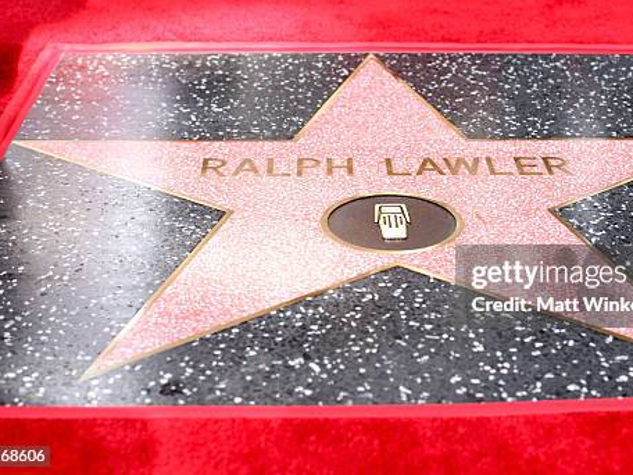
- the pink star depth from viewpoint: 6 ft
- the circular bronze emblem camera range: 6 ft
- the point at x=215, y=281 vs the point at x=462, y=125 nearer: the point at x=215, y=281
- farthest of the point at x=228, y=365 and the point at x=226, y=110: the point at x=226, y=110
